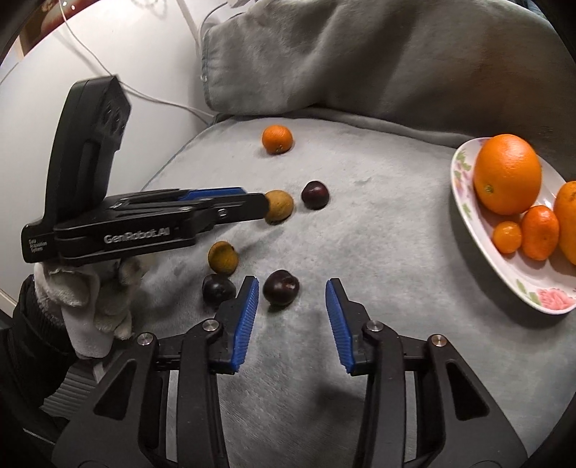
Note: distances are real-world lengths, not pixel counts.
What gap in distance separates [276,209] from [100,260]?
5.30 inches

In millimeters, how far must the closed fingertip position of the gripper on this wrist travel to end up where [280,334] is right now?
33

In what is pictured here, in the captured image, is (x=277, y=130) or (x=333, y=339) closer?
(x=333, y=339)

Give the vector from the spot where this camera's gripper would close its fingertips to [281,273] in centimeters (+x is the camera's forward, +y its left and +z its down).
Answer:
(1.4, 0.6, -0.7)

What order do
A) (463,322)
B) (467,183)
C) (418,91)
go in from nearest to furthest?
(463,322), (467,183), (418,91)

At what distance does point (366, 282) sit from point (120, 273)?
0.542 ft

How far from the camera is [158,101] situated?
0.976 ft

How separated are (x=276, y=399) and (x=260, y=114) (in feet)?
1.23

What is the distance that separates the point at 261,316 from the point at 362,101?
26.7 cm

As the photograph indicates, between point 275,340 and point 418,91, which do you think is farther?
point 418,91

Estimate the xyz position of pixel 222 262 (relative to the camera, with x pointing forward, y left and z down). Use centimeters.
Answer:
(16.2, 5.1, 2.7)

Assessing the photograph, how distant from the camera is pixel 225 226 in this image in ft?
0.68

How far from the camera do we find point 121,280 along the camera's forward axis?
0.378 feet

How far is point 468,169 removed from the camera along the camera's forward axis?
0.451 ft

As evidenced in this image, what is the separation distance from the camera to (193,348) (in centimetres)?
6.0

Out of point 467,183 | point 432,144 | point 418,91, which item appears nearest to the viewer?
point 467,183

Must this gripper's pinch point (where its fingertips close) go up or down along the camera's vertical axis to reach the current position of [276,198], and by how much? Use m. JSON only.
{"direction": "up", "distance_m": 0.060}

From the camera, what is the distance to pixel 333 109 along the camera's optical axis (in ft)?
0.91

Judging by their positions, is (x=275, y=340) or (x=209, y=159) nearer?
(x=275, y=340)

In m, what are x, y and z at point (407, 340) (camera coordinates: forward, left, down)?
(0.068, -0.045, 0.044)

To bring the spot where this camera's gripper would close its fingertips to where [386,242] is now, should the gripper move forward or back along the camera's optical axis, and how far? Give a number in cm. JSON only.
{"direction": "forward", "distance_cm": 2.0}

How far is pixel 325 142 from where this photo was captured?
24.4cm

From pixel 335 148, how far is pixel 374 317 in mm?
181

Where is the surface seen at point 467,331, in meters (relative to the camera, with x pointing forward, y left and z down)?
(0.092, -0.109, 0.064)

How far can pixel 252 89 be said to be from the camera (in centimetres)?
30.1

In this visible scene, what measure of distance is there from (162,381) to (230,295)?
0.310ft

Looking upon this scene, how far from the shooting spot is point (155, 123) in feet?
1.02
